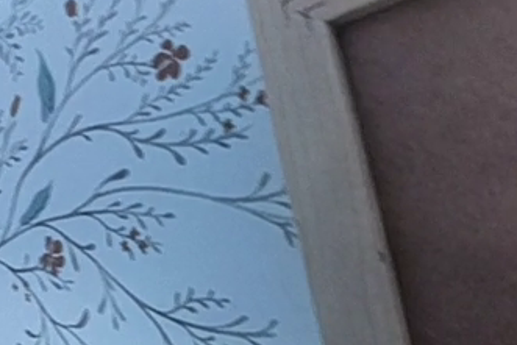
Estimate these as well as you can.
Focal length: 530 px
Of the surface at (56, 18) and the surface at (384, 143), the surface at (384, 143) is higher.
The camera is 0.122 metres above the work surface.
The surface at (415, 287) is 0.020 metres above the work surface.
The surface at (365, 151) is 0.022 metres above the work surface.
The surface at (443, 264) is 0.020 metres above the work surface.
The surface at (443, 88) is 0.020 metres above the work surface.
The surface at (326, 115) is 0.024 metres above the work surface.
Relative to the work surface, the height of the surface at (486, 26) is 0.020 metres.
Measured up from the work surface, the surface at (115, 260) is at 0.000 metres.
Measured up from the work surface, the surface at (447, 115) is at 0.020 metres.
